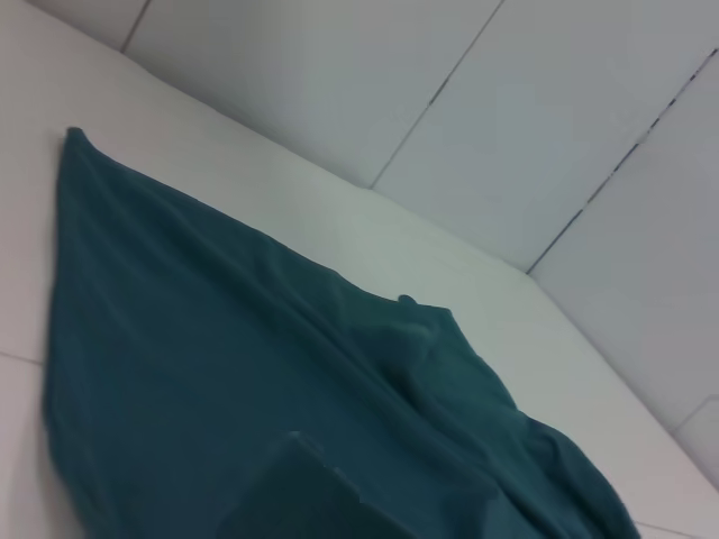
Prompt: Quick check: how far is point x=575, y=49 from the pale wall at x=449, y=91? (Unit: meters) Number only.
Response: 0.201

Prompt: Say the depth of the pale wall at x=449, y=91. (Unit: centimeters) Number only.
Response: 98.8

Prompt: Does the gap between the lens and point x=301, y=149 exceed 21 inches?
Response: Yes

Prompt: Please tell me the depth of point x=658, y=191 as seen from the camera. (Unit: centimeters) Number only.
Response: 110.1

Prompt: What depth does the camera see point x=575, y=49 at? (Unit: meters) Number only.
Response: 1.014

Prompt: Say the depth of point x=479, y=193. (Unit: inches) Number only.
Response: 43.7

